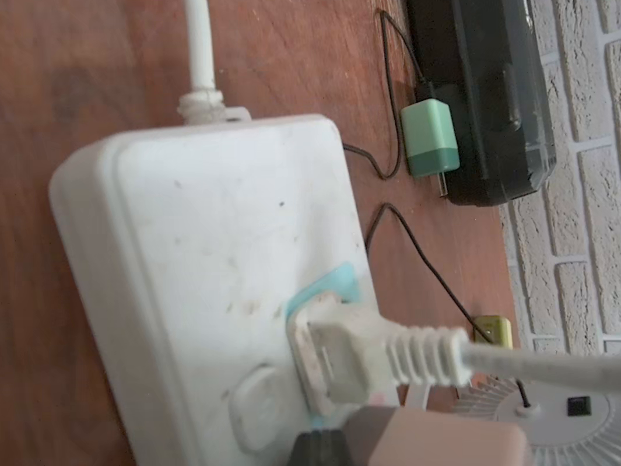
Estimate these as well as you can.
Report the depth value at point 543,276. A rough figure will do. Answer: 60cm
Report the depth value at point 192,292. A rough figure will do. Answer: 8cm
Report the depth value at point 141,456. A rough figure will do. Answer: 9cm
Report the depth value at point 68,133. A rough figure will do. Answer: 9cm
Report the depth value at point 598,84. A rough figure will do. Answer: 50cm
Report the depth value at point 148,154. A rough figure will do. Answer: 7cm
